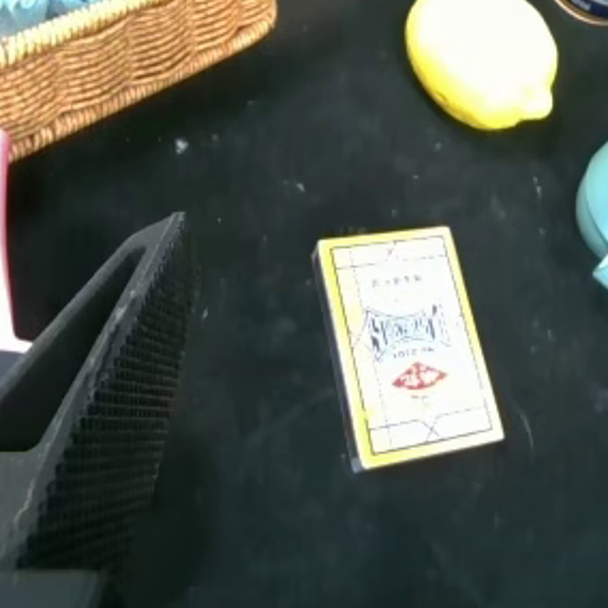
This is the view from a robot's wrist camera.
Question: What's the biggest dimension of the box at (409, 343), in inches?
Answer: In real life, the box at (409, 343) is about 3.8 inches long.

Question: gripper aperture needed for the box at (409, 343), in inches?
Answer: Width-wise, the box at (409, 343) comes in at 2.5 inches.

